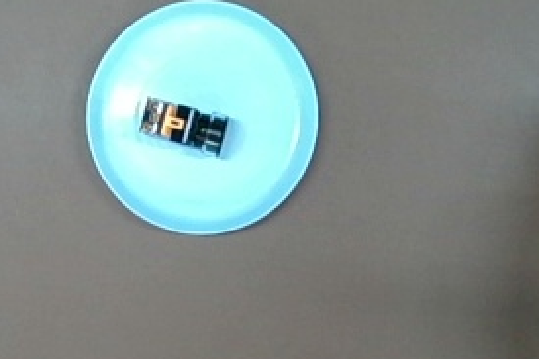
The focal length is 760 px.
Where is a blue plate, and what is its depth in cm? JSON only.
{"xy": [204, 55], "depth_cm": 61.4}
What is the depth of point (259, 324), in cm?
64.8
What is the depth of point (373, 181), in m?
0.629
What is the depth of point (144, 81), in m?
0.618
